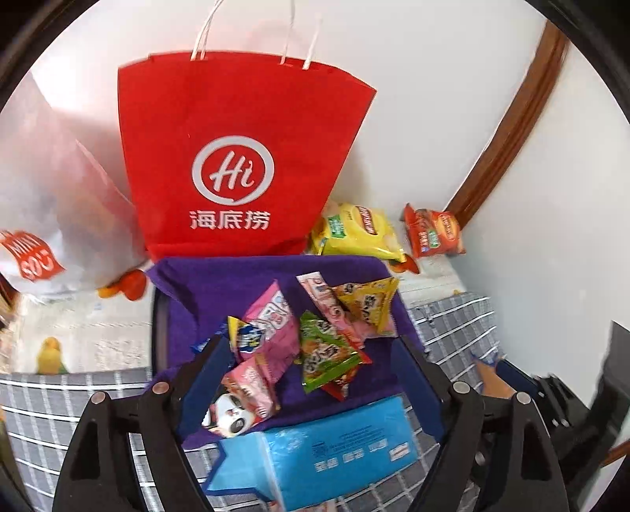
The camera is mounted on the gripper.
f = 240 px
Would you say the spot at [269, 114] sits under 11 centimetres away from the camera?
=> No
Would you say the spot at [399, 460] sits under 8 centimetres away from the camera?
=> No
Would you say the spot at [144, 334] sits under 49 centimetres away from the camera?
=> Yes
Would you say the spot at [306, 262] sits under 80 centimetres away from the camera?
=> Yes
